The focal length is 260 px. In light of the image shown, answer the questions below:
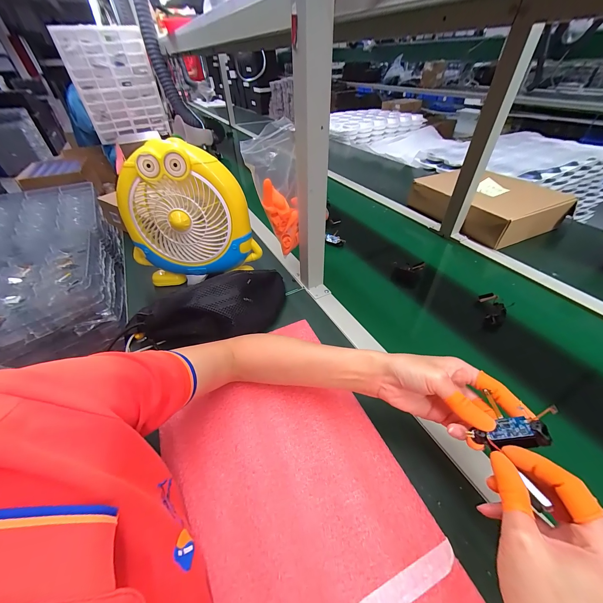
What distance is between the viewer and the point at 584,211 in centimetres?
115.6

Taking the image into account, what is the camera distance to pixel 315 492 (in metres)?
0.297

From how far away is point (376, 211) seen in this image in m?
0.877

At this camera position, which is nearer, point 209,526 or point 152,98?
point 209,526

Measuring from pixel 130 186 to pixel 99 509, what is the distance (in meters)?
0.485

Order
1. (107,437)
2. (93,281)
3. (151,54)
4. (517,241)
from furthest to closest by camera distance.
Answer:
(151,54) → (517,241) → (93,281) → (107,437)

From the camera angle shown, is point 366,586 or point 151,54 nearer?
point 366,586

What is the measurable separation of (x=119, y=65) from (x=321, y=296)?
2.113 meters

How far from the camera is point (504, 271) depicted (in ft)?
2.106

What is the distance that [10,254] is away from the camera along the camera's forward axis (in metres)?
0.658

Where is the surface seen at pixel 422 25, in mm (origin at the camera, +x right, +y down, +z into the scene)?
(247, -564, 539)

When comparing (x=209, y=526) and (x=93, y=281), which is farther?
(x=93, y=281)

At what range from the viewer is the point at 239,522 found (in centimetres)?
28.1

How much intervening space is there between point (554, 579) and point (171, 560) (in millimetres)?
256

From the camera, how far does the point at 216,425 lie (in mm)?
356

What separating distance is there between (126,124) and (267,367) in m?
2.155

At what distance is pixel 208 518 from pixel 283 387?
0.550 ft

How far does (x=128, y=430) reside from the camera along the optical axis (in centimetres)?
20.3

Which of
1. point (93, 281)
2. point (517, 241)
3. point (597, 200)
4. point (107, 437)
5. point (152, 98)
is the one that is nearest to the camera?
point (107, 437)

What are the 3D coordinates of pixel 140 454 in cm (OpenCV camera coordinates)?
(-12.8, 12.2, 20.9)

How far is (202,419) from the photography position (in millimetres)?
362

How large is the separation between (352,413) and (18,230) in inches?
36.90

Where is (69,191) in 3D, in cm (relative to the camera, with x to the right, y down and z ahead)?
(-73.9, -35.1, 83.7)
